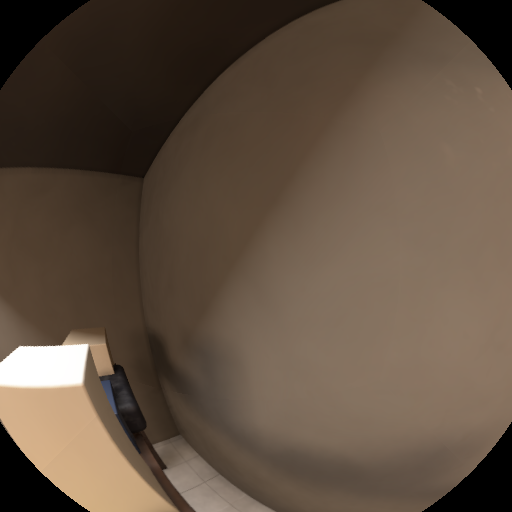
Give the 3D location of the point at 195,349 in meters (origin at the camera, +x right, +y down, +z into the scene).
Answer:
(-0.238, 0.367, 0.631)

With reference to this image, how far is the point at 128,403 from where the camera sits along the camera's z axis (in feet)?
1.107

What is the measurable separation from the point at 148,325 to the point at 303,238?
4.476ft

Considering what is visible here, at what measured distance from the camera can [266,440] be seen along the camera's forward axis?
37.9cm

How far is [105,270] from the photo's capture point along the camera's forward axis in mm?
1070

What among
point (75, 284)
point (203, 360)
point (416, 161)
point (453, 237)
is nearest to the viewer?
point (453, 237)

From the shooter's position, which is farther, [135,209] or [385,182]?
[135,209]

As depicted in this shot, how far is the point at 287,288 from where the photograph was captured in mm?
355

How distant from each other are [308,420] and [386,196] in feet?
1.610

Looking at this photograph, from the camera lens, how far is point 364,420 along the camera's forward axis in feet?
0.697

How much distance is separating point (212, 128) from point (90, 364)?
0.780 metres

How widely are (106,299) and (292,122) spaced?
60.59 inches

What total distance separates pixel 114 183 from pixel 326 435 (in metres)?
1.945

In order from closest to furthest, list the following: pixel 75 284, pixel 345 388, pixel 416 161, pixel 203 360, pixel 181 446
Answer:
pixel 416 161, pixel 345 388, pixel 203 360, pixel 75 284, pixel 181 446

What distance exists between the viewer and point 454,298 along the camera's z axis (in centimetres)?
14.7

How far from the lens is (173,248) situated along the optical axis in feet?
2.447

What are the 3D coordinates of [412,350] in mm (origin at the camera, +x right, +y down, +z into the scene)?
(244, 148, 186)

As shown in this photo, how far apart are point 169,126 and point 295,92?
94.1 cm

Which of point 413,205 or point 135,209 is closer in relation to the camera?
point 413,205

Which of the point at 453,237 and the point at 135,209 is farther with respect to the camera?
the point at 135,209

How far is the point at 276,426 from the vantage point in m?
0.357

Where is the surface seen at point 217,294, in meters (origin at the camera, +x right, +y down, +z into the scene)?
(-0.111, 0.111, 0.515)

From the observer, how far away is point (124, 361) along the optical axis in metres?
1.024
